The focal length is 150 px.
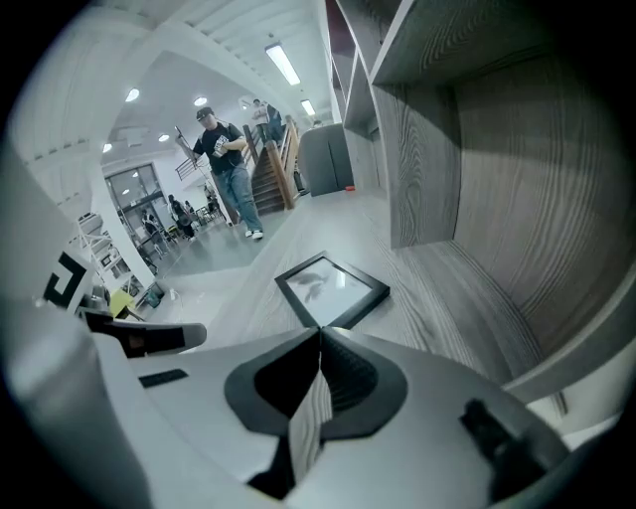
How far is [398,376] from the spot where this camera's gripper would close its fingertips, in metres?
0.070

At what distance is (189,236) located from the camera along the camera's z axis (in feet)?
11.324

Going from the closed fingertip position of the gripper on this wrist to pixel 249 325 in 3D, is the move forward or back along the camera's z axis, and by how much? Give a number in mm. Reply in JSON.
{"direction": "forward", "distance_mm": 93}

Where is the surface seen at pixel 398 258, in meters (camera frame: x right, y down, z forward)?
(0.131, 0.006, 0.241)

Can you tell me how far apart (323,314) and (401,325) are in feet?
0.305

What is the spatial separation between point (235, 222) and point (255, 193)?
0.837 metres

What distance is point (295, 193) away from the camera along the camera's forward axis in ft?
10.960

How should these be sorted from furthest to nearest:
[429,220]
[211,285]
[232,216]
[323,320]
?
1. [232,216]
2. [211,285]
3. [429,220]
4. [323,320]

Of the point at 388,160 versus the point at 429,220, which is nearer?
the point at 388,160

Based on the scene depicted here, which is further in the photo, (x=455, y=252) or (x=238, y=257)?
(x=238, y=257)

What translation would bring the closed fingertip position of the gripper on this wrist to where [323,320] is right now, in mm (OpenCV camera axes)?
(8, 25, 64)

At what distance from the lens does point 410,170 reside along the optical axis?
18.9cm

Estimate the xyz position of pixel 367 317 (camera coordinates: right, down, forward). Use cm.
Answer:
(5.4, 7.5, 17.0)

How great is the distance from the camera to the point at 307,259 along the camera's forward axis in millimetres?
286

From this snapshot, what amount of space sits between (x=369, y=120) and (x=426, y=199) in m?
0.579

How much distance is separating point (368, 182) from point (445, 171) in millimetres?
615

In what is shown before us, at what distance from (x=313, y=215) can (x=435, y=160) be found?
1.474 ft

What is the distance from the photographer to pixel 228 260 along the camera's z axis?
1579mm

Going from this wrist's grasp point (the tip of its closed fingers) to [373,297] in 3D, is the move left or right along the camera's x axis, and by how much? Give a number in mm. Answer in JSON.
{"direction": "right", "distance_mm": 70}

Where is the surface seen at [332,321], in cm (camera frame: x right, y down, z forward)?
(1.2, 7.7, 16.6)

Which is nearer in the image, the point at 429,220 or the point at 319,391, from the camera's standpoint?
the point at 319,391

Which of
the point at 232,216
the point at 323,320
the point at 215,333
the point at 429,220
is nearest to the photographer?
the point at 323,320

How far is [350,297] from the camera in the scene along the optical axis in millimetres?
189

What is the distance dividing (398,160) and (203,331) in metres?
0.325

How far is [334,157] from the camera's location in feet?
2.639

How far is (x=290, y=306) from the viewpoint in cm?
21.5

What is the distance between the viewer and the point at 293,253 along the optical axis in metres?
0.352
